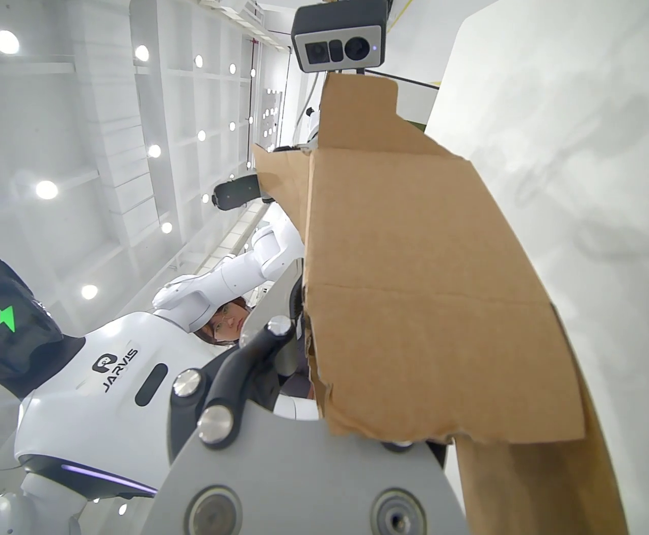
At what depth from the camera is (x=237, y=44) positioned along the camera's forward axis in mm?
5222

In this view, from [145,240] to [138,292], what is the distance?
0.99 metres

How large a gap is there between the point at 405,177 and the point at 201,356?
50.2 centimetres

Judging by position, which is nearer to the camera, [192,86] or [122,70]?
[122,70]

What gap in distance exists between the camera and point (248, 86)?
238.51 inches

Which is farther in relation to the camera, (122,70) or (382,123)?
(122,70)

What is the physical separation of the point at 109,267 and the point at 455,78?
5.17 meters

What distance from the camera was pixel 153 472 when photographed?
34.6 centimetres

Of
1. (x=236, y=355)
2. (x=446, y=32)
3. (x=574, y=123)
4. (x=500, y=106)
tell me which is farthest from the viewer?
(x=446, y=32)

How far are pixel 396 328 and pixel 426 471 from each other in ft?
0.11

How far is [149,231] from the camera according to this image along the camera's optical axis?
4401mm

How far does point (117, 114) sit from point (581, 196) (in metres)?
5.29

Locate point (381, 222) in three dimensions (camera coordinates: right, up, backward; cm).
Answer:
(2.2, 1.8, -9.2)

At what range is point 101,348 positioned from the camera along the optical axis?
0.38 metres

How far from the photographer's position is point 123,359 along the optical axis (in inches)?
14.65

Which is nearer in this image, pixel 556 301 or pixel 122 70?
pixel 556 301

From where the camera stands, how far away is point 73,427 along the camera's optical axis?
0.31m

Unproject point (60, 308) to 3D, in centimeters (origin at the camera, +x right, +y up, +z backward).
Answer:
(-384.5, -61.2, -323.1)

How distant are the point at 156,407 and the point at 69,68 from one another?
5020 mm

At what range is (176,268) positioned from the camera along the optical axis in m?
5.04

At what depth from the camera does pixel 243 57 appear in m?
5.57

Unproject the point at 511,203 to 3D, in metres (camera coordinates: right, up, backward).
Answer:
(0.224, 0.077, -0.278)

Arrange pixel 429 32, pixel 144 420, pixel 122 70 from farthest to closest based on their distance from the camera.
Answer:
pixel 122 70 → pixel 429 32 → pixel 144 420
